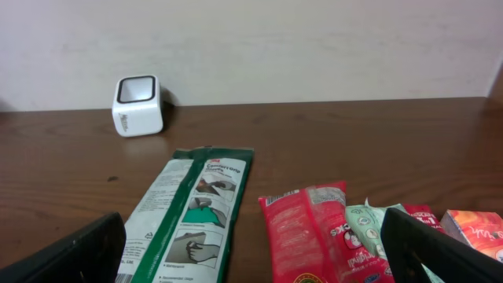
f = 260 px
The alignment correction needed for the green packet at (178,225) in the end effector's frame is 3.1 inches to the left and 5.2 inches down.
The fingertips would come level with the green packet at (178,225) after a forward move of 5.7 inches.
